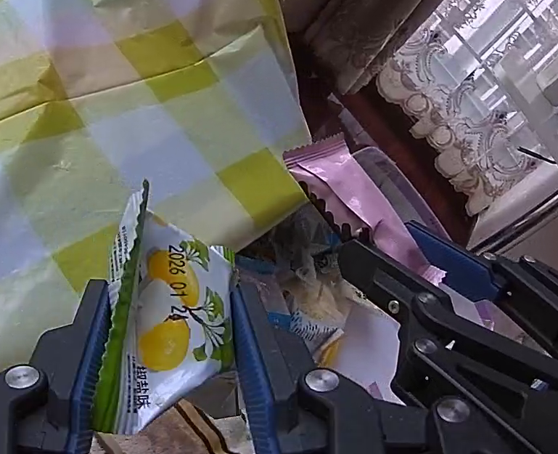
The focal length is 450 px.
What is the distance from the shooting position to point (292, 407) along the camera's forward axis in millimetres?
81

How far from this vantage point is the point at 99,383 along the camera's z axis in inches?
3.26

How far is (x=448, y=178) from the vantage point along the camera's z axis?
69.64 inches

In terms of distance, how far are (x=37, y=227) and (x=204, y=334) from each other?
0.388 feet

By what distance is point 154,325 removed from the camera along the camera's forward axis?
0.318 feet

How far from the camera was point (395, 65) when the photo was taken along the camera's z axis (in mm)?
1666

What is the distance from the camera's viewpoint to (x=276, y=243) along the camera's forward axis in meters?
0.42

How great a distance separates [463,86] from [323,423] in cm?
173.7

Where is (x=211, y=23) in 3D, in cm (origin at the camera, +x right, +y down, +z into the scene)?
(-4.4, -14.4, 29.2)

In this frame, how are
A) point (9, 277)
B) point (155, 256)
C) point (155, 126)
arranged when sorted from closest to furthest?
point (155, 256)
point (9, 277)
point (155, 126)

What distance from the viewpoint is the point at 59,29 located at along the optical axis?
23.0 centimetres

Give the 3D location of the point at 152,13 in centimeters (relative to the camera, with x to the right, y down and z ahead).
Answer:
(-8.5, -15.1, 28.1)

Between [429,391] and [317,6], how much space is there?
5.517ft

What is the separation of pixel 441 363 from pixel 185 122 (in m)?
0.21

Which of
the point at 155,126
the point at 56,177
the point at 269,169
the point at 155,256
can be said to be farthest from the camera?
the point at 269,169

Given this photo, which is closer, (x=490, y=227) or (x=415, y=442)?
(x=415, y=442)

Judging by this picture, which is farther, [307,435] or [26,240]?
[26,240]

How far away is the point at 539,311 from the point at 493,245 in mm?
1006

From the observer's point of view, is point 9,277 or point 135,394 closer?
point 135,394

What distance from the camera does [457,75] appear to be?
1.56 metres

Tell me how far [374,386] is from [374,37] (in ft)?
4.42

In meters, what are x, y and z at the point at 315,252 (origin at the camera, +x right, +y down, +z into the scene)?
(0.036, 0.025, 0.443)

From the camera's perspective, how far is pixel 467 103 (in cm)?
157.9
